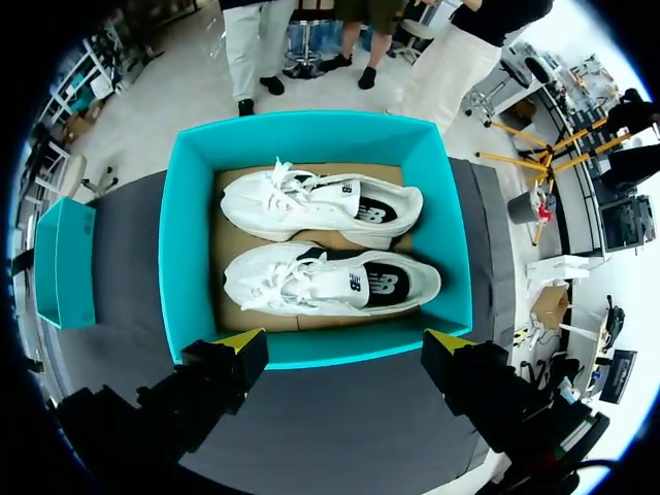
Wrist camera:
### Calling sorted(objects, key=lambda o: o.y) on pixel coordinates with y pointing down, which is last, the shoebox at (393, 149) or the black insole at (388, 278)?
the black insole

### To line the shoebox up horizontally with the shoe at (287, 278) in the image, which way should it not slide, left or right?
right

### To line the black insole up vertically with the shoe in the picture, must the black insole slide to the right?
no

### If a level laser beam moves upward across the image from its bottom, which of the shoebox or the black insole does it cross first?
the black insole

